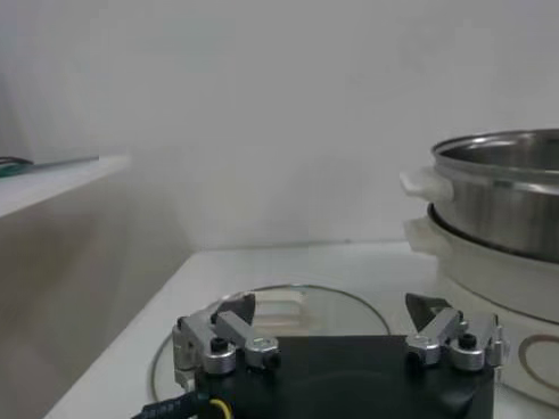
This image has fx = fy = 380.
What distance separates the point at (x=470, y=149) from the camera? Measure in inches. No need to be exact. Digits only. 17
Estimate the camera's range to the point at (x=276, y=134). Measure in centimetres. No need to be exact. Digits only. 69
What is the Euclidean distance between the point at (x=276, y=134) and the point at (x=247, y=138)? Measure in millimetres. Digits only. 53
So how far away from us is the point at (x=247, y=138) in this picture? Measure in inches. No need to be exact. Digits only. 27
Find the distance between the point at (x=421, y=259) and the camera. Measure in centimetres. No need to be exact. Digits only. 63
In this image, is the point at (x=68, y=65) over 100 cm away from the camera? No
